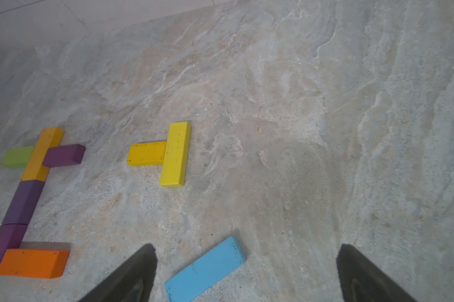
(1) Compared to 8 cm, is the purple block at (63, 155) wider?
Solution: nope
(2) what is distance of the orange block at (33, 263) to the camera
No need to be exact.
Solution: In this image, the depth of the orange block at (33, 263) is roughly 24 cm.
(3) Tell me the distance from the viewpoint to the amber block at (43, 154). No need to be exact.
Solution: Along the camera's viewing axis, the amber block at (43, 154) is 32 cm out.
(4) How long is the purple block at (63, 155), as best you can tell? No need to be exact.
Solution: In the real world, the longest dimension of the purple block at (63, 155) is about 7 cm.
